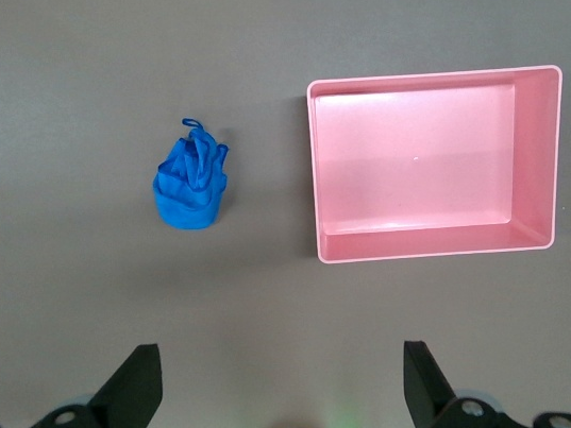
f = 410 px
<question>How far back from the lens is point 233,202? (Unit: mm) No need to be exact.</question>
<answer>647</answer>
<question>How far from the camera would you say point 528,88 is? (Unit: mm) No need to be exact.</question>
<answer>549</answer>
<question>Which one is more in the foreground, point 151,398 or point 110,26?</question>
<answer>point 151,398</answer>
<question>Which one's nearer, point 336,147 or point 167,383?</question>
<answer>point 336,147</answer>
